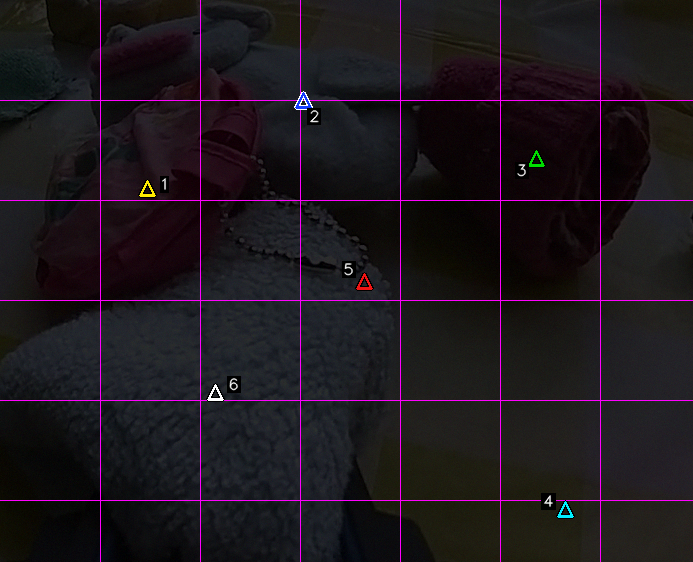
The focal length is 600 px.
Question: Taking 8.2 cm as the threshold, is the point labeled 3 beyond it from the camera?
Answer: yes

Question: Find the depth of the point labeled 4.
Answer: about 13.7 cm

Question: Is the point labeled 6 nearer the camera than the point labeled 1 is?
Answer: yes

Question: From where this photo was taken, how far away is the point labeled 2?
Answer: about 16.1 cm

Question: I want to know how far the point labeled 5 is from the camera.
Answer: about 12.6 cm

